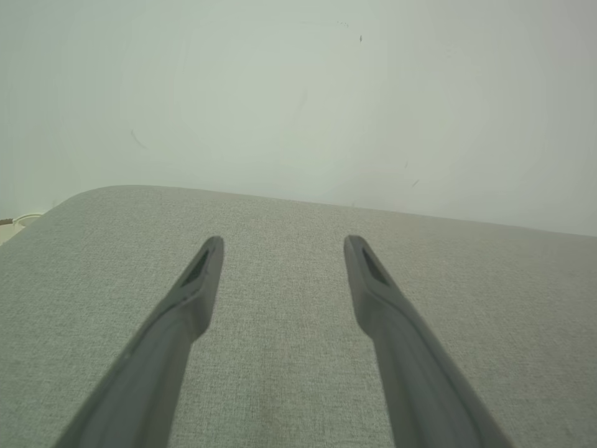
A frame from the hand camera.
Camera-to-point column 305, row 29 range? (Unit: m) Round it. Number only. 0.53
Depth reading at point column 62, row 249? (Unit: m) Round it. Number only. 0.29
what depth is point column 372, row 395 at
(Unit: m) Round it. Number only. 0.20
